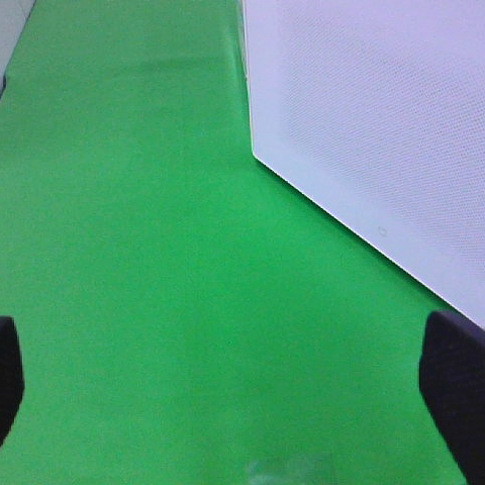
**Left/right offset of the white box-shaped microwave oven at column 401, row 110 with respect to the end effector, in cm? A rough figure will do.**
right by 13cm

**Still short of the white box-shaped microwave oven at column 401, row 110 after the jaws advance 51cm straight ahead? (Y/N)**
N

